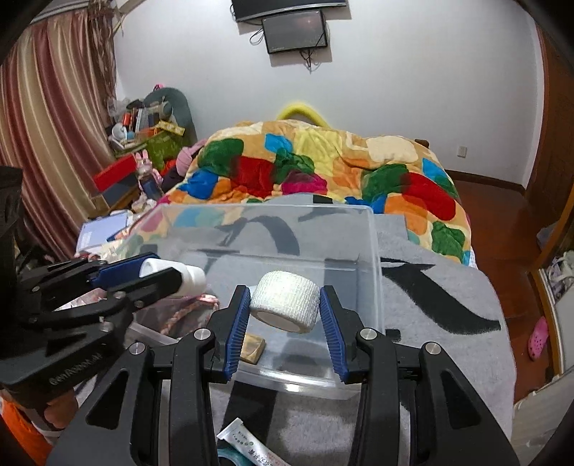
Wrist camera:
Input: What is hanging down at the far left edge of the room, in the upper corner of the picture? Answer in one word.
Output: curtain
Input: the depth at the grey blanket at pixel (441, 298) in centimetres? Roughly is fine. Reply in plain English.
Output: The depth of the grey blanket at pixel (441, 298) is 18 centimeters.
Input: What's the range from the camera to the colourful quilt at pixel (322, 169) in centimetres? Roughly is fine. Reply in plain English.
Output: The camera's distance to the colourful quilt at pixel (322, 169) comes out to 70 centimeters.
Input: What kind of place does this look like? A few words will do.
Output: a room in a home
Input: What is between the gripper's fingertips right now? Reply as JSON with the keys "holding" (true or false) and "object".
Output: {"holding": true, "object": "round white ribbed object"}
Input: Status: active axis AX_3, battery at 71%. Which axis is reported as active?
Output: Axis AX_3
